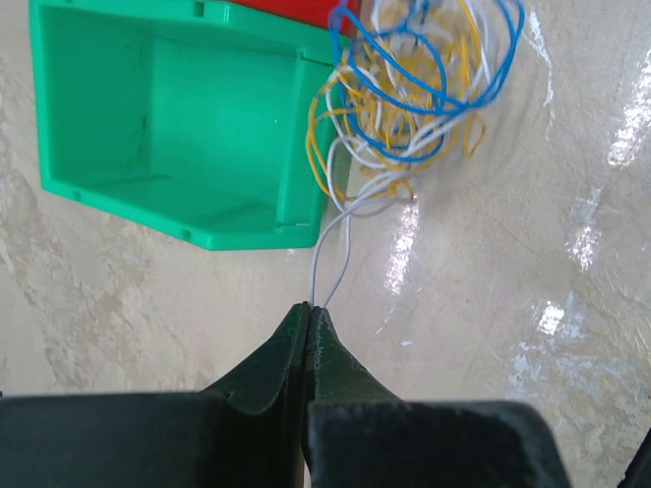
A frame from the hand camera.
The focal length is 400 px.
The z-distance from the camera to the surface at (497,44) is 205 millimeters.
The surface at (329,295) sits 283 millimeters from the camera.
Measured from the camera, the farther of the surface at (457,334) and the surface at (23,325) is the surface at (23,325).
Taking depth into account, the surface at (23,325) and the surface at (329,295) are 406 millimeters apart.
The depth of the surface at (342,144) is 243 millimeters.
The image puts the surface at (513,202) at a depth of 221 millimeters.
